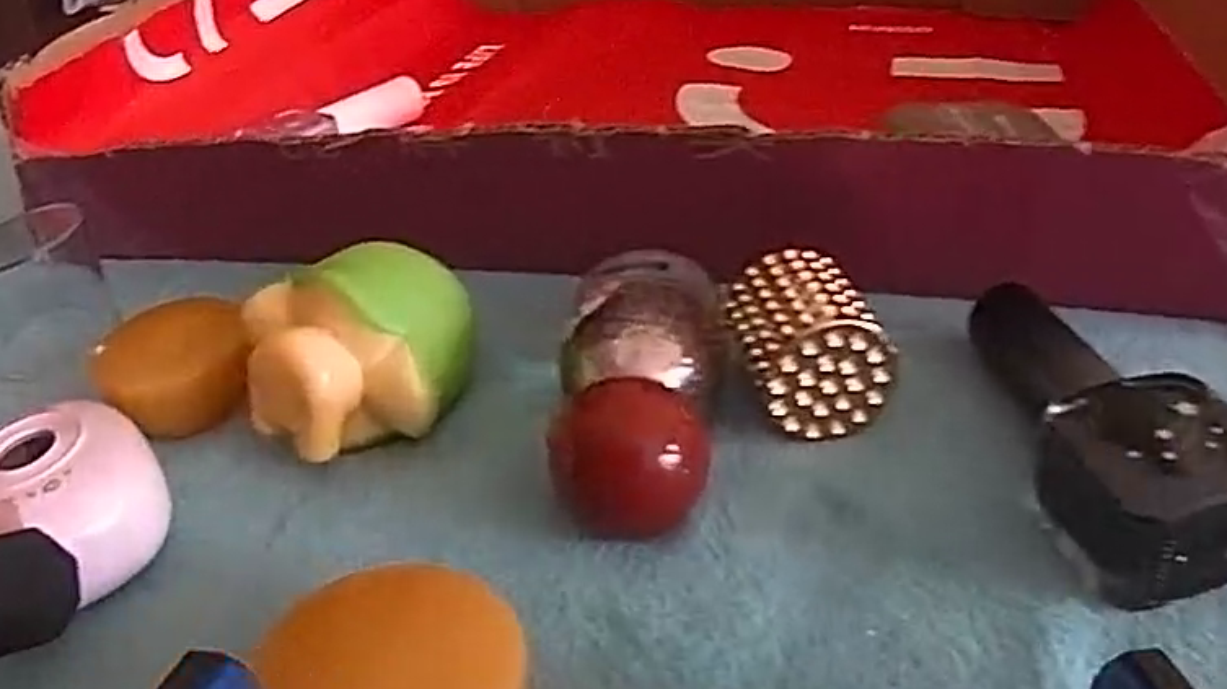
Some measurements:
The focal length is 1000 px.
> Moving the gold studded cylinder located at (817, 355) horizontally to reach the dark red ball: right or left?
Left.
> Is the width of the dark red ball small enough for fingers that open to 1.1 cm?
No.
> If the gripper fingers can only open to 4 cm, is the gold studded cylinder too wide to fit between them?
No.
